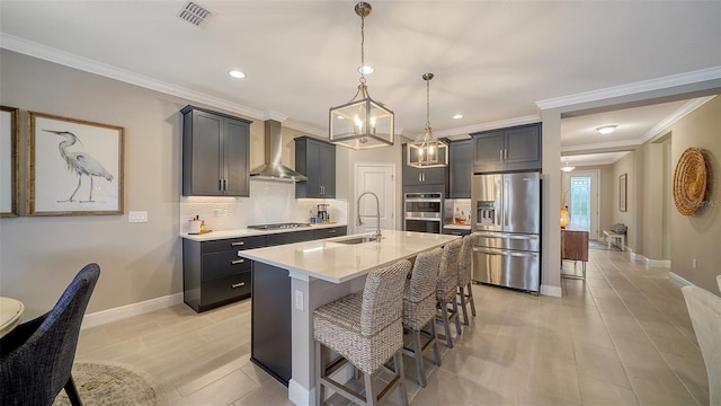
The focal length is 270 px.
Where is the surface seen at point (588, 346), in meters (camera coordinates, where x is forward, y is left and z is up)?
(2.51, -2.09, -1.32)

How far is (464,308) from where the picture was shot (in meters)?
2.91

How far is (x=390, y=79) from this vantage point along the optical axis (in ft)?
10.4

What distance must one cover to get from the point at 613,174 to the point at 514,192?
7219mm

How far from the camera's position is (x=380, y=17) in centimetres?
212

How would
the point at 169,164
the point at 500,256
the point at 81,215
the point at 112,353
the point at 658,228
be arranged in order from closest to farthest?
the point at 112,353 < the point at 81,215 < the point at 169,164 < the point at 500,256 < the point at 658,228

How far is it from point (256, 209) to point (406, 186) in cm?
288

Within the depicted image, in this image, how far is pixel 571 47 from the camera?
2.52 metres

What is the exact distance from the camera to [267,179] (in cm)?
449

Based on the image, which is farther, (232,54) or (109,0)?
(232,54)

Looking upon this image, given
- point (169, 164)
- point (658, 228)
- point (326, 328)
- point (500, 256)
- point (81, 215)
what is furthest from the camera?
point (658, 228)

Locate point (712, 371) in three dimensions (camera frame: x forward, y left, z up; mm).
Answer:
(1422, -1833, -877)

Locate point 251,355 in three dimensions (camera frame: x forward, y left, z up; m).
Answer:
(2.25, 0.90, -1.26)

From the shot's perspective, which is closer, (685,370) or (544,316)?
(685,370)

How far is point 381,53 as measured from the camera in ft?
8.62

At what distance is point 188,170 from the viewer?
11.2 feet

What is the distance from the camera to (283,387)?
193 centimetres

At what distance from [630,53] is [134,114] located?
17.0 feet

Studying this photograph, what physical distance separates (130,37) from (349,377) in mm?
3376

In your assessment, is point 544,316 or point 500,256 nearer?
point 544,316

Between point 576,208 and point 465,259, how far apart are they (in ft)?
29.5

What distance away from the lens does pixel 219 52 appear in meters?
2.63

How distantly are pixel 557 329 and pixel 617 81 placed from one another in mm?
2917
